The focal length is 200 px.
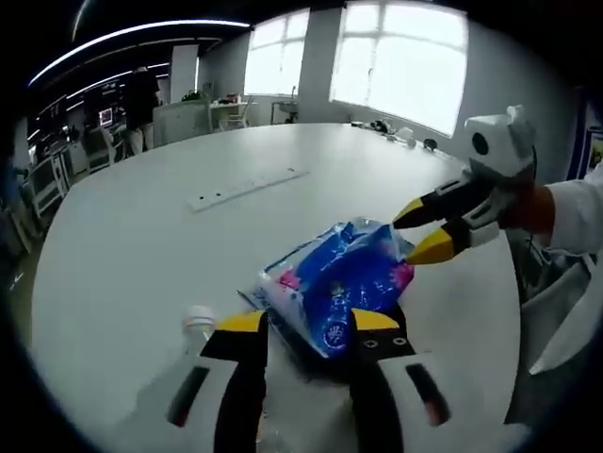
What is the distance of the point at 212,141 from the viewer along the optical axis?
2.168 ft

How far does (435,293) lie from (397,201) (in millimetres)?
249

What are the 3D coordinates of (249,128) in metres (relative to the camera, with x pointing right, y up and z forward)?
(-0.292, 0.475, 0.874)

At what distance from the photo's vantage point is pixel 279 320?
0.15 m

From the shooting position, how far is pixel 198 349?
10.4 centimetres

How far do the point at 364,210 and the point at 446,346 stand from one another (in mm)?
275

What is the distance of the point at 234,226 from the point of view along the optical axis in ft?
0.93

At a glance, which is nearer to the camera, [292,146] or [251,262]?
[251,262]

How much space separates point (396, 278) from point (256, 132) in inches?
33.27

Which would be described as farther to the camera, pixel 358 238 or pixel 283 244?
pixel 283 244

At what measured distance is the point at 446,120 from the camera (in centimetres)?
160.3

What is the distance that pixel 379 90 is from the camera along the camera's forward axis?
1977 mm

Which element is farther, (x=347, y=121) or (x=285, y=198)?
(x=347, y=121)

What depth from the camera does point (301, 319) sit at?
0.14 m

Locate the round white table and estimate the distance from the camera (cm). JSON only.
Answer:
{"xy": [140, 245], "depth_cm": 21.8}

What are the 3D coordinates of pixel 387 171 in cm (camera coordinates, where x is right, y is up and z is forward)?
(25.5, 17.2, 58.7)

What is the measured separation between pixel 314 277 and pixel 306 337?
4.7 centimetres

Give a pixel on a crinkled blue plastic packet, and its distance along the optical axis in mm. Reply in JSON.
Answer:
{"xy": [339, 283], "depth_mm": 168}

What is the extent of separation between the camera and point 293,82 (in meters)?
2.76
